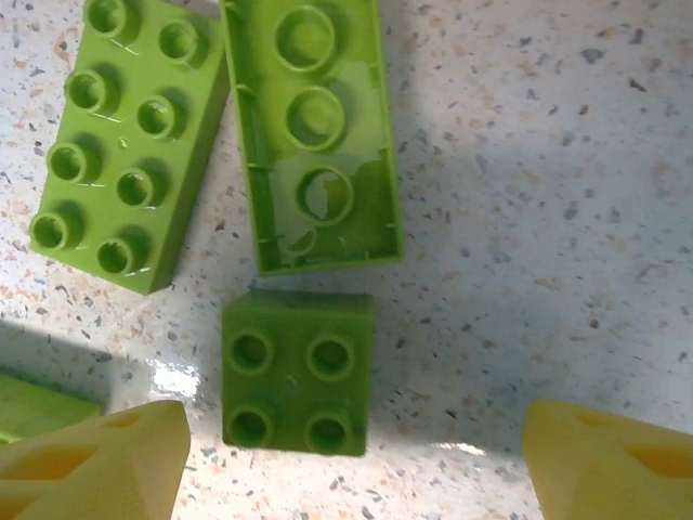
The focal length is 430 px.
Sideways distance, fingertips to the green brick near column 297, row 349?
1.2 centimeters left.
